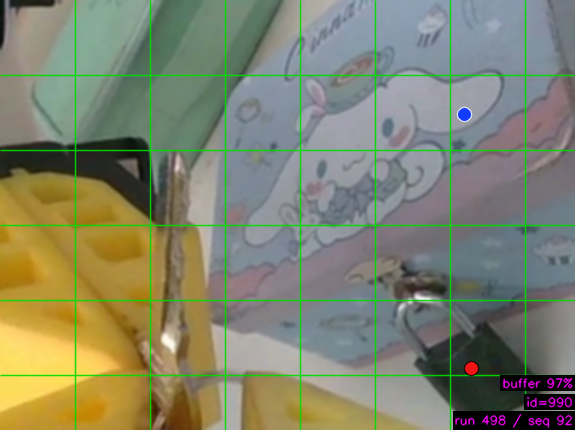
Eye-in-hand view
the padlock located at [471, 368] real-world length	0.05 metres
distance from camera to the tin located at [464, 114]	0.24 metres
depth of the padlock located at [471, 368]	0.26 metres
